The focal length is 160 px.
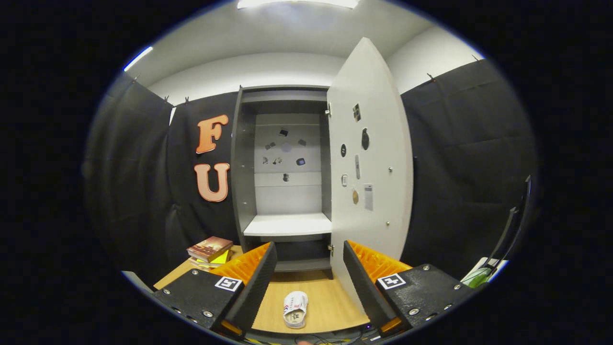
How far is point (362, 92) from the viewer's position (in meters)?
0.27

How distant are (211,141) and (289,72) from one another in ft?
3.25

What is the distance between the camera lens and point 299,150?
0.81 m

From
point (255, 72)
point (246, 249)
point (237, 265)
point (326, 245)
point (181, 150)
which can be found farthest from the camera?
point (255, 72)

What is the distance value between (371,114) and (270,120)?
0.67m

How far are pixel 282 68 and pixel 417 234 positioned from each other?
198.9cm

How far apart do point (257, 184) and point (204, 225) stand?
66.3 centimetres

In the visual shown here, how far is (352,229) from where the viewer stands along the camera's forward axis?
1.192ft

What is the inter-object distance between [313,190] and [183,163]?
0.99 metres

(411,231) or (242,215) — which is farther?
(411,231)

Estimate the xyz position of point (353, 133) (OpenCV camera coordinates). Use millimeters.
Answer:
(100, -121, 342)

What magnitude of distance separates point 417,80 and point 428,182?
1.22 m

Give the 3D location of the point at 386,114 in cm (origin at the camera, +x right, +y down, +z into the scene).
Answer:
(12.4, -12.0, 21.4)

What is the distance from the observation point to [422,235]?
2.756 ft

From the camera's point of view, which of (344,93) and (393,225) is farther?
(344,93)

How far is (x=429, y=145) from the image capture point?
83.0 cm

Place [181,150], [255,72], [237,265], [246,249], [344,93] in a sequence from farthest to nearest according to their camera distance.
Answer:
1. [255,72]
2. [181,150]
3. [246,249]
4. [344,93]
5. [237,265]

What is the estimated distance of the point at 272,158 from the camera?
31.35 inches

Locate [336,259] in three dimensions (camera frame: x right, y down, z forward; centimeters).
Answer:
(9.2, 32.8, 48.3)

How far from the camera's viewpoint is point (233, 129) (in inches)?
18.56

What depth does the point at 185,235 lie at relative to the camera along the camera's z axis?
0.84 metres

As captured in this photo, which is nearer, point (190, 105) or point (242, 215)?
point (242, 215)

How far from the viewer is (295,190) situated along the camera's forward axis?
2.675ft
